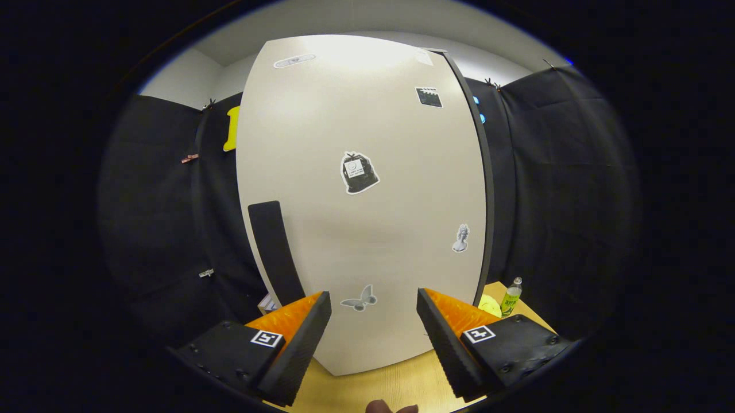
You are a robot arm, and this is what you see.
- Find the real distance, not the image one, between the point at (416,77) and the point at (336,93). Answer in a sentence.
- My estimate is 14.9 cm.
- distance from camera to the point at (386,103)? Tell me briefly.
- Maybe 24.4 cm.
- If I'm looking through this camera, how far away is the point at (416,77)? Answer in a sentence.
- It's about 24.1 cm away.
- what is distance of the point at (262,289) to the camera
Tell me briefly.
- Depth: 79.9 cm.
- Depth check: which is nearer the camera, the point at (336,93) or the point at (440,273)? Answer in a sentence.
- I'd say the point at (336,93).
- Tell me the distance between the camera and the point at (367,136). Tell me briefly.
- 24.9 cm or so.
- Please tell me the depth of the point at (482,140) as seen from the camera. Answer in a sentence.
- The point at (482,140) sits about 26.3 cm away.
